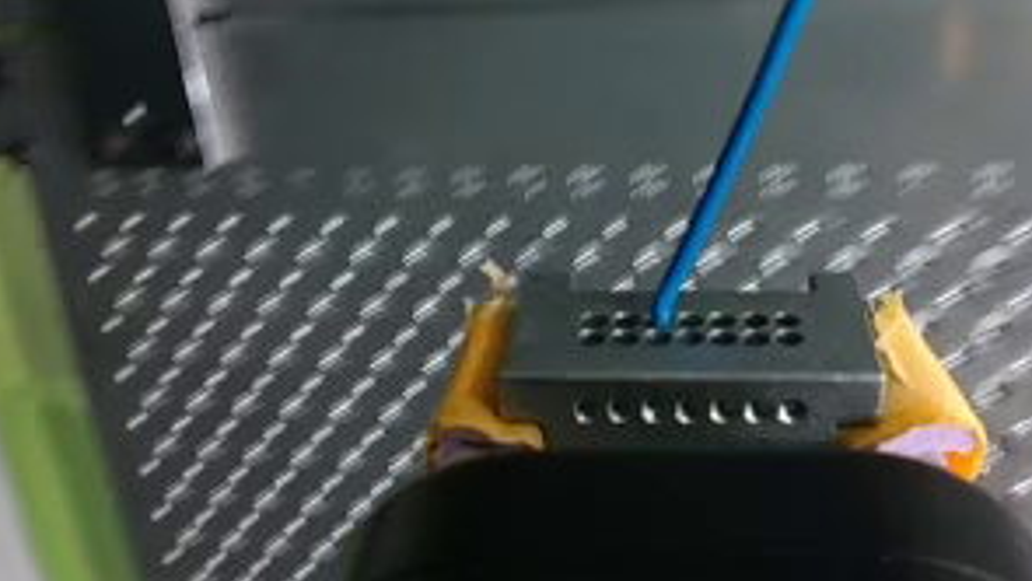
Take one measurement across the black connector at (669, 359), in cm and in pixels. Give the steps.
Actual size ~ 4.1 cm
Opposite edges: (502, 358), (876, 362)
Apparent size = sqrt((876 - 502)**2 + (362 - 358)**2) = 374 px
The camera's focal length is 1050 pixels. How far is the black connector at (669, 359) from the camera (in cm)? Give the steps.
Distance = focal length * actual size / apparent size = 1050 * 4.1 / 374 = 11.5 cm
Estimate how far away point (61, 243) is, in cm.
38.5
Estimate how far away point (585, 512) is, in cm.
7.8
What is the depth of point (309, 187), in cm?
35.1
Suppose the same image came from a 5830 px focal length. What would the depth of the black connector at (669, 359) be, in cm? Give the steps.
Distance = focal length * actual size / apparent size = 5830 * 4.1 / 374 = 63.9 cm
